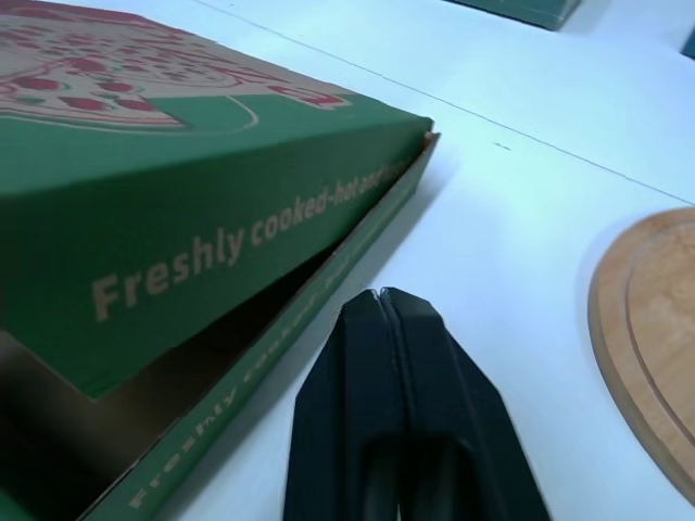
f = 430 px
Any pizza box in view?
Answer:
Yes.
